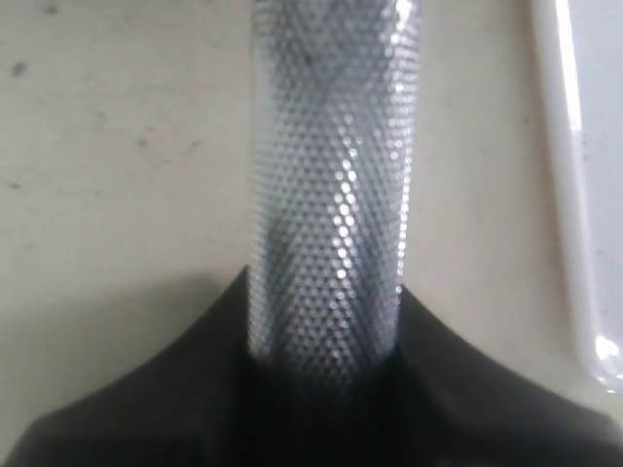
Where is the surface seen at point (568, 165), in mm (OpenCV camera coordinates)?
(82, -15, 153)

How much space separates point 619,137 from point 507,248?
5.3 cm

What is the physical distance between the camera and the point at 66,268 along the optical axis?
102 mm

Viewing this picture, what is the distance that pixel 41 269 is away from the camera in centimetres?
10.0

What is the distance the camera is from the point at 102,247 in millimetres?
104

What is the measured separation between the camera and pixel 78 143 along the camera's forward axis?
99mm

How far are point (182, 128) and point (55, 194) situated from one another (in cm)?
2.9

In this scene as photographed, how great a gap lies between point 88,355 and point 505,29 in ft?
0.444

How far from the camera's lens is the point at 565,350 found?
16.7 centimetres

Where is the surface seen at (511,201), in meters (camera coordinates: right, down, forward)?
(0.062, -0.003, 0.148)

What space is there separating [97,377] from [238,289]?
39 millimetres

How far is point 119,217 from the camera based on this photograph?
0.105 metres

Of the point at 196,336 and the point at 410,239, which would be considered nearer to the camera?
the point at 196,336

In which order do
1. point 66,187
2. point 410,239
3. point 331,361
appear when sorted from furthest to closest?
point 410,239 > point 66,187 > point 331,361

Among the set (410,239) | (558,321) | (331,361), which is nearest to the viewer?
(331,361)

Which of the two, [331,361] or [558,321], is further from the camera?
[558,321]

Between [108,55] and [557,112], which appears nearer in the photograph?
[108,55]

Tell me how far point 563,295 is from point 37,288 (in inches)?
6.07

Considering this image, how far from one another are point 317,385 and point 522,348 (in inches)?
4.14

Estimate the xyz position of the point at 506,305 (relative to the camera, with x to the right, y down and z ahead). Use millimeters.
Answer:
(63, 30, 154)

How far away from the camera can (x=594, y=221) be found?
0.161 metres

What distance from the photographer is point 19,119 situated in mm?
95

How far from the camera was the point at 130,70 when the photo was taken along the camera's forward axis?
100 millimetres
